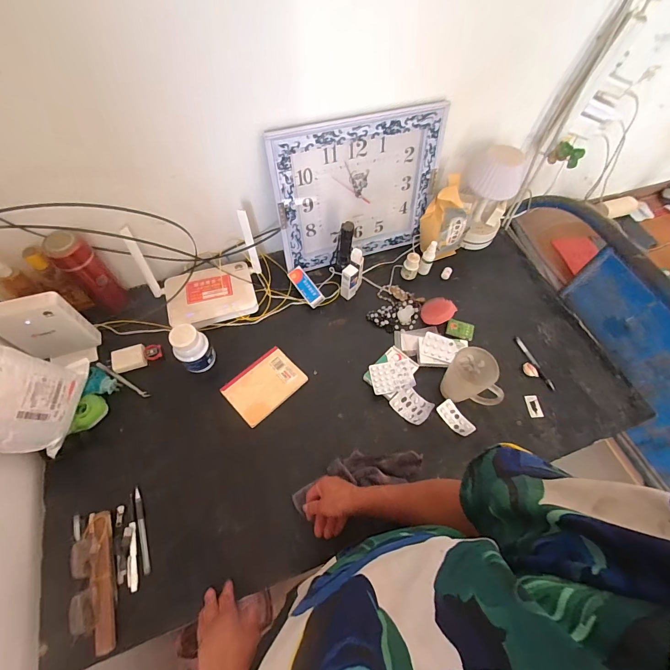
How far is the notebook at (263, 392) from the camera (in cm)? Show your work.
Edge pixels: (235, 410), (292, 361)
Real size ≈ 15.5 cm
Size in pixels = √((292 - 235)² + (410 - 361)²) = 75 px
Focal length ≈ 340 px
Distance from the camera = focal length × real size / size in pixels = 340 × 15.5 / 75 = 70.3 cm
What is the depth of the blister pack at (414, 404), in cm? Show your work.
Edge pixels: (395, 394), (427, 418)
Real size ≈ 8.3 cm
Size in pixels = √((427 - 395)² + (418 - 394)²) = 40 px
Distance from the camera = focal length × real size / size in pixels = 340 × 8.3 / 40 = 70.6 cm
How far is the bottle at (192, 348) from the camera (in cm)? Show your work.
Edge pixels: (178, 325), (206, 371)
Real size ≈ 10.8 cm
Size in pixels = √((206 - 178)² + (371 - 325)²) = 54 px
Distance from the camera = focal length × real size / size in pixels = 340 × 10.8 / 54 = 68.0 cm
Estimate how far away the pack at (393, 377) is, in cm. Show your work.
Edge pixels: (368, 368), (417, 368)
Real size ≈ 10.2 cm
Size in pixels = 417 - 368 = 49 px
Distance from the camera = focal length × real size / size in pixels = 340 × 10.2 / 49 = 70.8 cm
